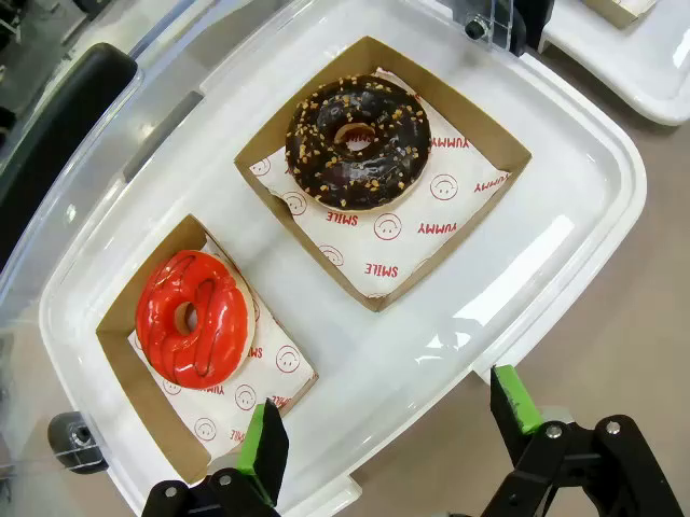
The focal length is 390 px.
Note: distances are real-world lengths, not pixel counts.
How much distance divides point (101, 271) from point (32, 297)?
11.3cm

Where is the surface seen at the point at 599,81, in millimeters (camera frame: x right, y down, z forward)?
(192, -137, 226)

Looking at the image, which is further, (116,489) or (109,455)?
(116,489)

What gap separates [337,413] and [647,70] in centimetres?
34.6

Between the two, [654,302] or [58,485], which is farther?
[58,485]

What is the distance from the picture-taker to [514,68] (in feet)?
0.730

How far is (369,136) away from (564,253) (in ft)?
0.466

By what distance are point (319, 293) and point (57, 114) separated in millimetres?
194

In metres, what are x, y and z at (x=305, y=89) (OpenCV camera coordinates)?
(-0.026, -0.116, 0.243)

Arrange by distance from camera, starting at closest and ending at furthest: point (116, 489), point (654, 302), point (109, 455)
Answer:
point (654, 302) < point (109, 455) < point (116, 489)

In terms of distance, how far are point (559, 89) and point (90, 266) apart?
402 millimetres

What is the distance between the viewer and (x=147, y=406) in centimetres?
25.0

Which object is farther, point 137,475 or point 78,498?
point 78,498

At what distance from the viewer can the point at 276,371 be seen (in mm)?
245

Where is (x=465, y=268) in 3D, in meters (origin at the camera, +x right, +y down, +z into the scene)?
(0.073, 0.003, 0.229)

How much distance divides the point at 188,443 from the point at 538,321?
9.79 inches

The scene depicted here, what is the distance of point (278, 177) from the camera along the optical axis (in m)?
0.250

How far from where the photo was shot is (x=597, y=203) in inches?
8.28

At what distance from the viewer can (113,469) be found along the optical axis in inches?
9.89

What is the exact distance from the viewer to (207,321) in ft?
0.757

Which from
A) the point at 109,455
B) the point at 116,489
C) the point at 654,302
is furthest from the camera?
the point at 116,489

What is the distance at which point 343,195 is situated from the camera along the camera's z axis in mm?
226

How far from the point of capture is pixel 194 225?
0.254 metres
